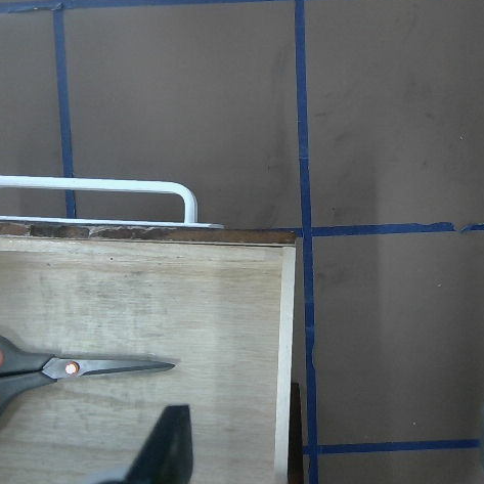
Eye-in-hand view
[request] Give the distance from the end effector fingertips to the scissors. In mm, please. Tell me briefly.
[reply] Close to 319mm.
